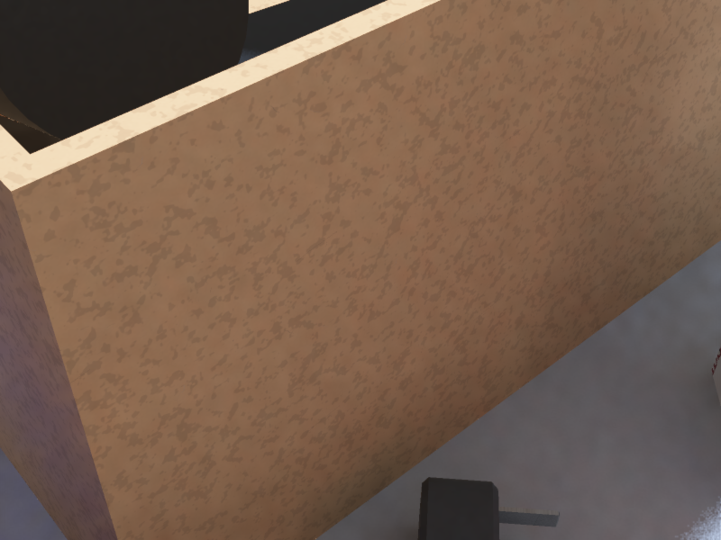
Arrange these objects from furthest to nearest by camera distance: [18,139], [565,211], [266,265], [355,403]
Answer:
[18,139], [565,211], [355,403], [266,265]

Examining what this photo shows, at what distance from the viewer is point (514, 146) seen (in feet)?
0.860

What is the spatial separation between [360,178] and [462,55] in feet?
0.119

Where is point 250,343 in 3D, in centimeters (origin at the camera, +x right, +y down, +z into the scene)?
(-2.6, 1.7, 23.1)

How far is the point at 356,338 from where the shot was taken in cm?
26.2

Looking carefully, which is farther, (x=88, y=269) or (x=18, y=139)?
(x=18, y=139)

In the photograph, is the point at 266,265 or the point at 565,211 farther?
the point at 565,211

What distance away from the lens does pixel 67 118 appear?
0.256 m

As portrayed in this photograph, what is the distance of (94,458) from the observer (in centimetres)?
21.6

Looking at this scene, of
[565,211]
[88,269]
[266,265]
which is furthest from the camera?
[565,211]

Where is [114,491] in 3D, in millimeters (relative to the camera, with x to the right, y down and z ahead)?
(-56, 50, 227)

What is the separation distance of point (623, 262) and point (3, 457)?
0.728 ft

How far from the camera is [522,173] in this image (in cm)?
27.3

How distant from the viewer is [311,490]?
0.290 metres

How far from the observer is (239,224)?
8.13 inches

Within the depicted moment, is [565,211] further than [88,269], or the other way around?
[565,211]

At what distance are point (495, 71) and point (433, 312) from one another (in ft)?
0.245

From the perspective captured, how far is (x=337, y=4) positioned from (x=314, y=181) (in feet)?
0.641

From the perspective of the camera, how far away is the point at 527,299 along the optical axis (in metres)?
0.318

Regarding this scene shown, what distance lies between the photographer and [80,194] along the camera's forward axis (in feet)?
0.573

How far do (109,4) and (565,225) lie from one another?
0.484 feet

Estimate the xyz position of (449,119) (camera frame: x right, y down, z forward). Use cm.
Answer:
(2.1, -3.6, 23.6)

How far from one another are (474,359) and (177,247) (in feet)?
0.466
